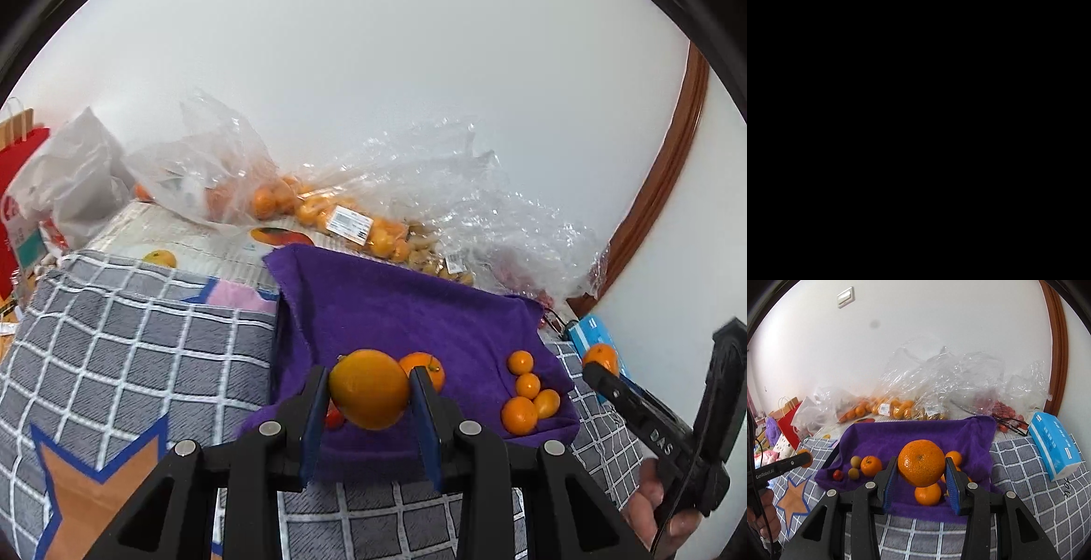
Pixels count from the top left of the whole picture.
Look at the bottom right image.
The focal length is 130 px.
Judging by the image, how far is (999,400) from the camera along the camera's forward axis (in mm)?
340

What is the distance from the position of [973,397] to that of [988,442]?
0.11m

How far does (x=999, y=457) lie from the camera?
233 millimetres

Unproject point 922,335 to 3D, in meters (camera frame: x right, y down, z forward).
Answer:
(0.003, -0.292, 0.352)

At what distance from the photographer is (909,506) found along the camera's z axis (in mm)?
156

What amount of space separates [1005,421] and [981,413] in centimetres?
7.1

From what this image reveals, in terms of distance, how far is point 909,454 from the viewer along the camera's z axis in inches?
4.15

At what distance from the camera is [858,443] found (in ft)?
1.08

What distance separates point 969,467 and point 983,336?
15.17 inches

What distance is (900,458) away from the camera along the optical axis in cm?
10.7

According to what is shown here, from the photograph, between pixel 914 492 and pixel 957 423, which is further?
pixel 957 423

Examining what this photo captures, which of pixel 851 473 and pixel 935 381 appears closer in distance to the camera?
pixel 851 473

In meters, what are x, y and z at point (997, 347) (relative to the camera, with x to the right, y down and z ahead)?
(0.244, -0.258, 0.320)

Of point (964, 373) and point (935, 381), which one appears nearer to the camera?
point (964, 373)

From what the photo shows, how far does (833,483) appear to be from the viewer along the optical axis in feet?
0.70

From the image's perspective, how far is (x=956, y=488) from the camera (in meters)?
0.08

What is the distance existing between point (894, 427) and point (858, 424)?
113 millimetres

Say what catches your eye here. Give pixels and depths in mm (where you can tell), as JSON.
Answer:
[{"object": "dimpled mandarin", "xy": [920, 462], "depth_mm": 100}, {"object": "stemmed mandarin", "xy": [871, 466], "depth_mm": 225}, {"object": "blue tissue pack", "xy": [1054, 446]}]
